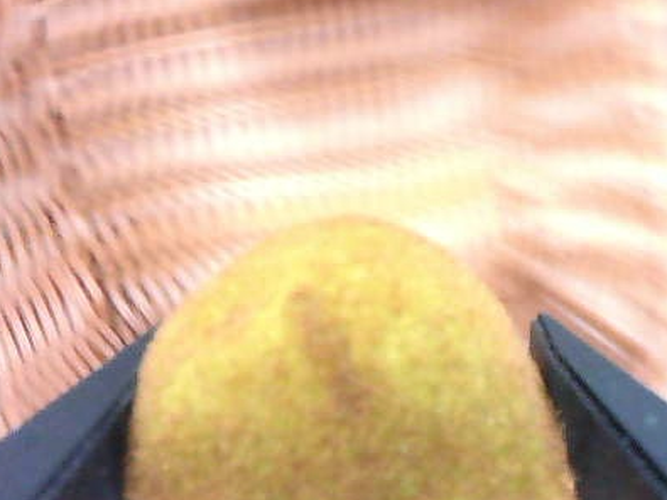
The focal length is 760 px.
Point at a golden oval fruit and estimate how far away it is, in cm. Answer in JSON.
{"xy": [350, 401], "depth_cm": 8.3}
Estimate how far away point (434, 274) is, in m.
0.092
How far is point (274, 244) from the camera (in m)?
0.096
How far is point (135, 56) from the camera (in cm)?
22.3
